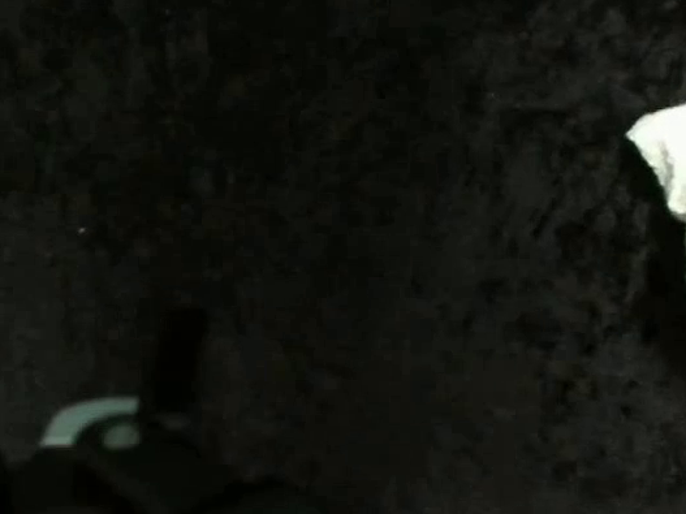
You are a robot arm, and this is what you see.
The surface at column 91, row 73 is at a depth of 272 mm.
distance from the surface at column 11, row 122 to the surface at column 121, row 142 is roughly 31 mm
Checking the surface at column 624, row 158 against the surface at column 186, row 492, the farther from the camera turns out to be the surface at column 624, row 158.
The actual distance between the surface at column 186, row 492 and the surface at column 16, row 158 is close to 185 mm.
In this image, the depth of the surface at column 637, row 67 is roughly 320 mm.
